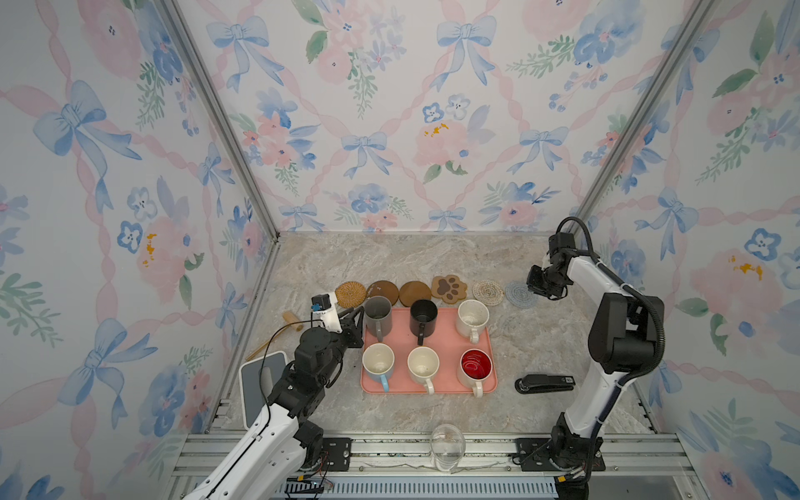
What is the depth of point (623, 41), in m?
0.77
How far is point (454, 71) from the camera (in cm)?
83.2
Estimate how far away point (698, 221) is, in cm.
72.7
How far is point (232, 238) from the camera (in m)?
0.99
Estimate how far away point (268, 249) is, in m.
1.24
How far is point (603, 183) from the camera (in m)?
1.04
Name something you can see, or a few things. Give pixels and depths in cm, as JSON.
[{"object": "brown wooden coaster white streak", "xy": [384, 288], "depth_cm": 105.8}, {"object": "plain brown wooden coaster", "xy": [410, 292], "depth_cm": 105.0}, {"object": "cork paw print coaster", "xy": [450, 288], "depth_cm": 106.2}, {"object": "cream ceramic mug", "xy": [423, 363], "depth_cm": 88.4}, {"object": "black stapler", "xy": [532, 383], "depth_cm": 83.4}, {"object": "white mug red interior", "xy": [476, 365], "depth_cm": 87.4}]
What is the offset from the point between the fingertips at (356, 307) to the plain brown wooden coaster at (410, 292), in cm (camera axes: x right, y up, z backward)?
13.9, 1.6, -26.9
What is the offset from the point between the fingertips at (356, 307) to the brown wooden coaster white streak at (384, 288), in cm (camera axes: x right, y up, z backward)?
5.3, 2.7, -27.8
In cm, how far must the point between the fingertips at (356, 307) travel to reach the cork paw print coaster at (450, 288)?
39.5
